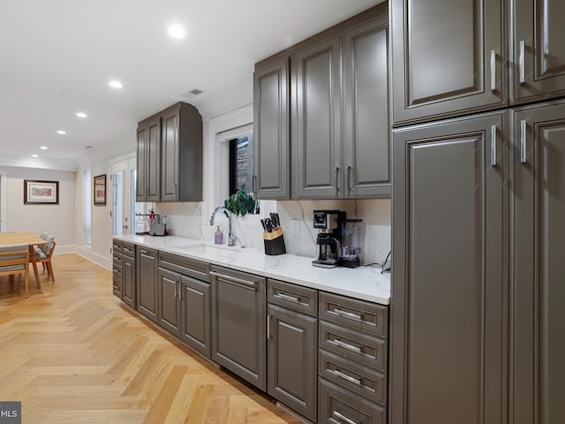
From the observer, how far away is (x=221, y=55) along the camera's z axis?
244cm

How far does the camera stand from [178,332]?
8.85 feet

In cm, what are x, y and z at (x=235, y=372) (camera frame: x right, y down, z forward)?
(-34, 117, 214)

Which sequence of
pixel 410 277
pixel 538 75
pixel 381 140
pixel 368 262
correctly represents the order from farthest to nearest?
pixel 368 262, pixel 381 140, pixel 410 277, pixel 538 75

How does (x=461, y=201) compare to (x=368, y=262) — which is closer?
(x=461, y=201)

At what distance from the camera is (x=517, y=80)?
3.71 feet

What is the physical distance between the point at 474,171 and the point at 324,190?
0.95m

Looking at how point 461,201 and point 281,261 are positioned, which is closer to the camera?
point 461,201

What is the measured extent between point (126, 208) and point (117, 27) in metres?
3.92

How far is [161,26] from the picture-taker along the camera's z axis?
6.65 ft

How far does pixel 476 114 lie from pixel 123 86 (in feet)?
10.4

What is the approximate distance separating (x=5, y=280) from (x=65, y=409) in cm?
457

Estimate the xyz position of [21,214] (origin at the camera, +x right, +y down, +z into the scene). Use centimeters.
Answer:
(-654, 8, 716)

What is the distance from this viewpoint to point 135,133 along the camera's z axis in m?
4.90

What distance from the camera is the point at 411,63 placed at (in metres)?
1.36

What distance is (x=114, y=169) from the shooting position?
5.71m

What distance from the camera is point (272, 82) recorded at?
7.78 feet

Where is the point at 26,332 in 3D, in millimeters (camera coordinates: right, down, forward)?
(-2662, 1248, 2973)

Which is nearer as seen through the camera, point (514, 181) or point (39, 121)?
point (514, 181)

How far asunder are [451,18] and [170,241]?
3.27m

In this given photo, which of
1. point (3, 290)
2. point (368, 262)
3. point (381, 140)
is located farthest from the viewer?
point (3, 290)

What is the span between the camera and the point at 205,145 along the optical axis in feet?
11.8

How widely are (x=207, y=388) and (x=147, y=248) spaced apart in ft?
5.37
